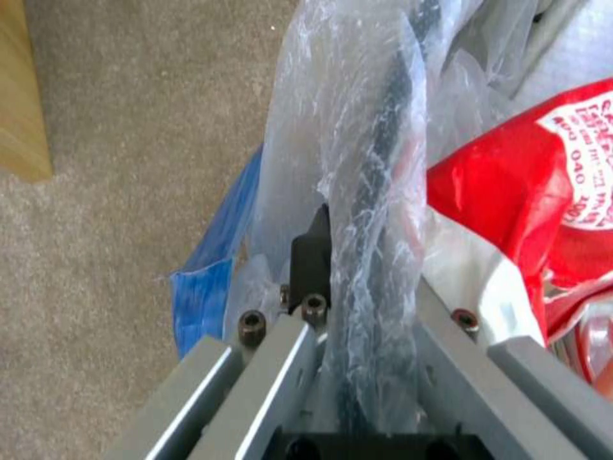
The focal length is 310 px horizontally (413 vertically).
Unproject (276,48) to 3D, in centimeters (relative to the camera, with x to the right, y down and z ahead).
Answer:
(-4.0, -19.1, 43.2)

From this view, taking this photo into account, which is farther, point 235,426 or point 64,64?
point 64,64

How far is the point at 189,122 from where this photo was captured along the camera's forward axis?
1.308 feet

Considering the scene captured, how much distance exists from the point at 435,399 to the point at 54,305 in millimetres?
408

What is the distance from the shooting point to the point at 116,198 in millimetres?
371

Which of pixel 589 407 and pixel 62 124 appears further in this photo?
pixel 62 124

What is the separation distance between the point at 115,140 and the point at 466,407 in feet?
1.39

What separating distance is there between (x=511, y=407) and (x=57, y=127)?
474mm

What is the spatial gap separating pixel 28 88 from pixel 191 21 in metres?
0.20

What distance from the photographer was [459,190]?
0.14m

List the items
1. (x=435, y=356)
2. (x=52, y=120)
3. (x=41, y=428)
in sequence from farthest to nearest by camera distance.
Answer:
(x=52, y=120)
(x=41, y=428)
(x=435, y=356)

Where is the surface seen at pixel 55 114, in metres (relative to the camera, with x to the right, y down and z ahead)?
(-0.301, -0.106, 0.372)

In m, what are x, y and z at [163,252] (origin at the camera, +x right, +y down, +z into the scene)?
(-0.170, 0.019, 0.373)

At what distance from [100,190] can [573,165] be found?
431 millimetres

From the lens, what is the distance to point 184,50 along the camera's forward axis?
41.0 cm

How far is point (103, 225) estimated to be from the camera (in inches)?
14.36

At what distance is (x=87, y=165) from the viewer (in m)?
0.37

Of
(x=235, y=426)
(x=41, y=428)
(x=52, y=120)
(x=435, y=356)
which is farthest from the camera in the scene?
(x=52, y=120)

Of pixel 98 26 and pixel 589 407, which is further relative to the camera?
pixel 98 26

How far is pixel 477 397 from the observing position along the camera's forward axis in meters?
0.07

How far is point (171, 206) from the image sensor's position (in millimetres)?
381

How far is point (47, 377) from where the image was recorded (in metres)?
0.33

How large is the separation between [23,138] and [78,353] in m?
0.18
